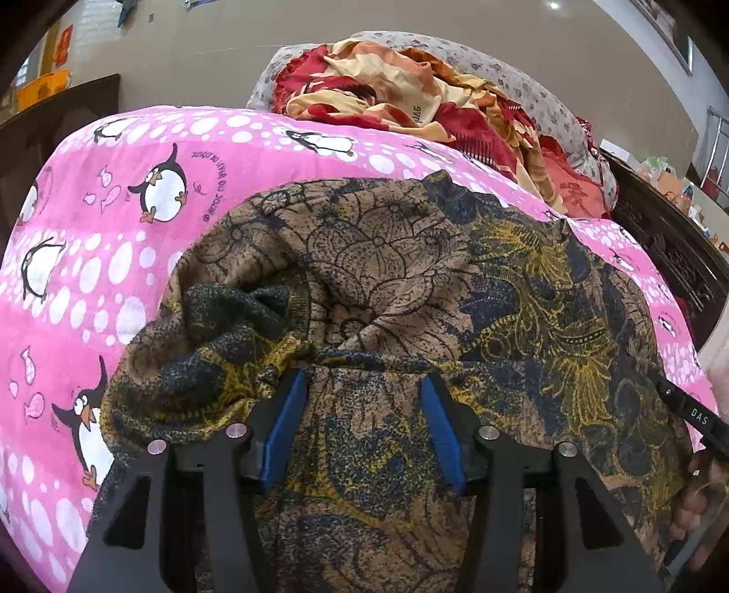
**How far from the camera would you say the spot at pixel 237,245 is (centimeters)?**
It's about 11.1 centimeters away.

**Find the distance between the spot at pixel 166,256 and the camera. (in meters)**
Estimated at 0.114 meters.

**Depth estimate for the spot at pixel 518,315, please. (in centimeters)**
It's about 13.4 centimeters away.

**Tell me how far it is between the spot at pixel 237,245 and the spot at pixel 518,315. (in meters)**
I get 0.143 meters.

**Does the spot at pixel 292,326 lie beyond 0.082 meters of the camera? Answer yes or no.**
yes

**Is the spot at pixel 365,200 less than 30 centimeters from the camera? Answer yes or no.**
yes

